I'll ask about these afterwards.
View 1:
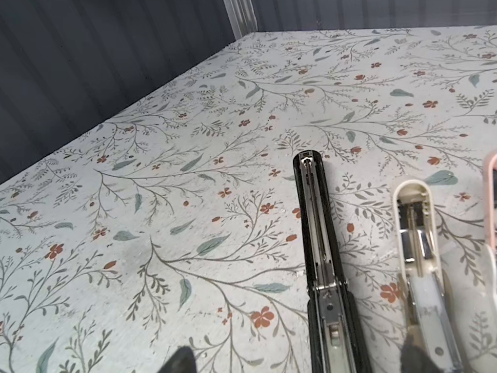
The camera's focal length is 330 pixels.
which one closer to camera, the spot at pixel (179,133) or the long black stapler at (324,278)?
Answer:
The long black stapler at (324,278).
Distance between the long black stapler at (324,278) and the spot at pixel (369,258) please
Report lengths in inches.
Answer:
1.9 inches.
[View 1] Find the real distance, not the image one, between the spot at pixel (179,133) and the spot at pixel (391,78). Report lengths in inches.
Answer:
11.9 inches.
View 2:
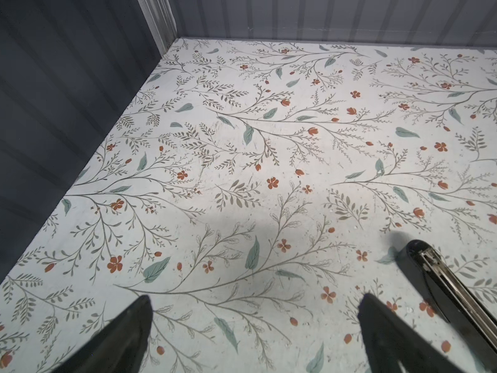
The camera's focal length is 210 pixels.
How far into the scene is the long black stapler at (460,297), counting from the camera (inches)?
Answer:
6.9 inches.
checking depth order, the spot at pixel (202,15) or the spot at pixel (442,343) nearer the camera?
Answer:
The spot at pixel (442,343).
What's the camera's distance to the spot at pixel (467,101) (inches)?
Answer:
12.3 inches.
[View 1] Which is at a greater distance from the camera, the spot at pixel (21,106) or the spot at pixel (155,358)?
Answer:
The spot at pixel (21,106).
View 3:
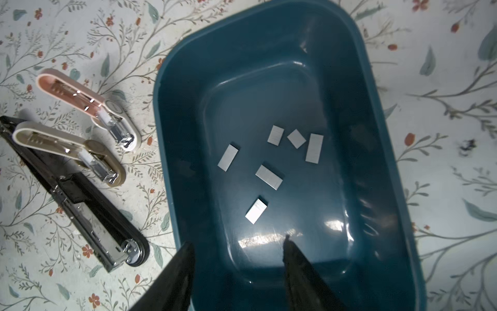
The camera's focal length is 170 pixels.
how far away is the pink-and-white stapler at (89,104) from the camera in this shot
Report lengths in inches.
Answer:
8.4 inches.
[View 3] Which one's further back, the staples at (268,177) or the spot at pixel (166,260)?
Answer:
The spot at pixel (166,260).
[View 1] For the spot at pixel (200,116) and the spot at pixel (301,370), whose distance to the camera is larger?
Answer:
The spot at pixel (200,116).
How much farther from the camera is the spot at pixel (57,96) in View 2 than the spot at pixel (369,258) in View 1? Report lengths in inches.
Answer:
3.8 inches.
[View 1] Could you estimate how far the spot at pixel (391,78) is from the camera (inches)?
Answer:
16.5 inches.
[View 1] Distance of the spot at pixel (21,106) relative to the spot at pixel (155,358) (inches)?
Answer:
19.9 inches.
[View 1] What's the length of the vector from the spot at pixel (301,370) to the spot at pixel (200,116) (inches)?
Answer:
15.2 inches.
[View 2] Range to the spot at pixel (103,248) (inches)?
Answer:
10.1 inches.
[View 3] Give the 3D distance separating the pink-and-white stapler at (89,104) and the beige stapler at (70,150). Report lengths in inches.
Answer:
2.3 inches.
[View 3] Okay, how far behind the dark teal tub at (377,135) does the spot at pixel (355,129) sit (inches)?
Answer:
1.0 inches.
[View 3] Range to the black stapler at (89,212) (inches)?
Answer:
8.6 inches.
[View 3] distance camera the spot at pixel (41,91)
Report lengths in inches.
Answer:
10.7 inches.
